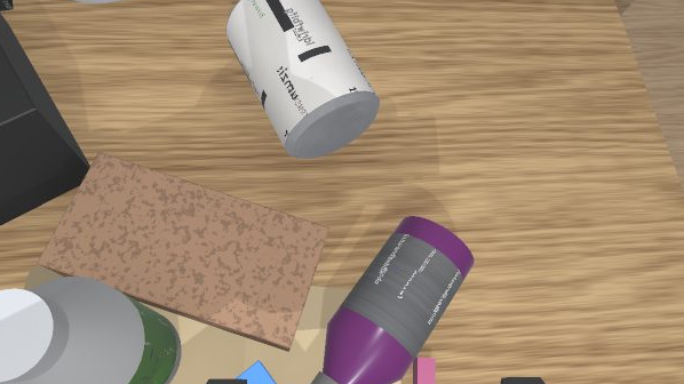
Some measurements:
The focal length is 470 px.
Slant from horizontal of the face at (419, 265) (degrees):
9°
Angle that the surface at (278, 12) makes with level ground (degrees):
11°
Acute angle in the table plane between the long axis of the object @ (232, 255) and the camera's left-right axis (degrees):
17°
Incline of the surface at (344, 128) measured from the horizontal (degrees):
90°
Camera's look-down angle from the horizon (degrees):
67°
